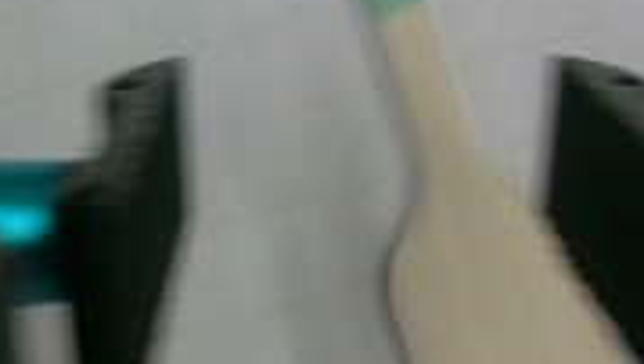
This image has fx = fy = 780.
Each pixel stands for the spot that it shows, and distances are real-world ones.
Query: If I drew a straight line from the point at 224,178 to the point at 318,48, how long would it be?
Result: Around 3.5 centimeters, point to point.
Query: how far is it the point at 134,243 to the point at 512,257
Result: Close to 10.7 centimeters.
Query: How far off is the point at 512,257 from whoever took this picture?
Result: Its depth is about 16.7 centimeters.
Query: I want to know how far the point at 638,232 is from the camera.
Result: 8.3 centimeters.
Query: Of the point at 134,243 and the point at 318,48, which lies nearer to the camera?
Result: Pretty sure it's the point at 134,243.
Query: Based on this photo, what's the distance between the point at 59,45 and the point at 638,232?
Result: approx 13.3 centimeters
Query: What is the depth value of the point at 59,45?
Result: Its depth is about 17.2 centimeters.
